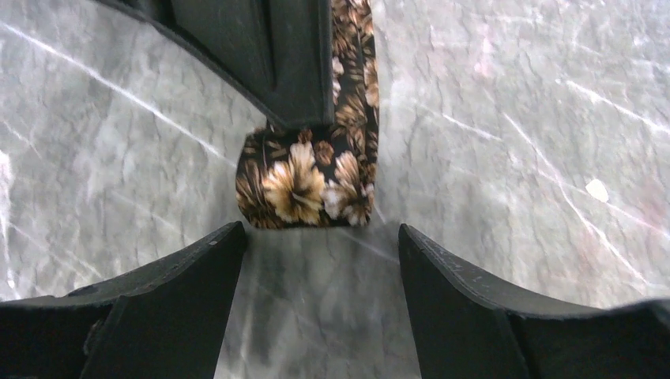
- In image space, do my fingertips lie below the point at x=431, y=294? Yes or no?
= No.
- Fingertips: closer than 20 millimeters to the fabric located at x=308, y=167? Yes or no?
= No.
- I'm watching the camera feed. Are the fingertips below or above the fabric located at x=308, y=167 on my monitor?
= Below.
